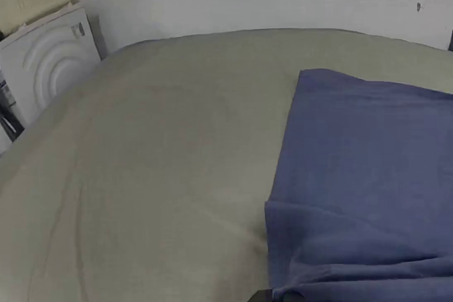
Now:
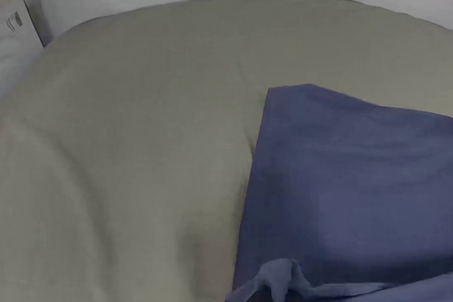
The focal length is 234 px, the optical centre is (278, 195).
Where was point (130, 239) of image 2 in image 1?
[222, 127]
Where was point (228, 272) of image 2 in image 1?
[283, 135]
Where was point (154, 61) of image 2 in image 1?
[219, 62]
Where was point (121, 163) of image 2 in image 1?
[211, 101]
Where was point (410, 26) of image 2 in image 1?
[402, 47]
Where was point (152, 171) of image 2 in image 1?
[234, 103]
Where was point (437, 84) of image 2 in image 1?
[414, 76]
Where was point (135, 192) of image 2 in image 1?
[224, 111]
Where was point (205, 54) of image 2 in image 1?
[255, 60]
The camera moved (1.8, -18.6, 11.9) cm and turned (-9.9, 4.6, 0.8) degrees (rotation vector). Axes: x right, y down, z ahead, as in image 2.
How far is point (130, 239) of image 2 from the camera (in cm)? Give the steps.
In image 1: (222, 127)
Lens distortion: too large to triangulate
Estimated depth ≈ 17.1 cm
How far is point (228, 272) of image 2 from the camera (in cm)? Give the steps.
In image 1: (283, 135)
Lens distortion: small
With the camera's turn undone = (283, 135) rotated by (9.9, -4.6, -0.8) degrees = (263, 89)
Shift in y = 89 - 272 = -183 px
Pixels from centre = 89 - 195 = -106 px
Depth = (focal length * move down - pixels from centre * move ahead) / shift = (234 * (-18.6) - (-106) * 11.9) / (-183) = (-4352.4 - (-1261.4)) / (-183) = -3091 / (-183) = 16.9 cm
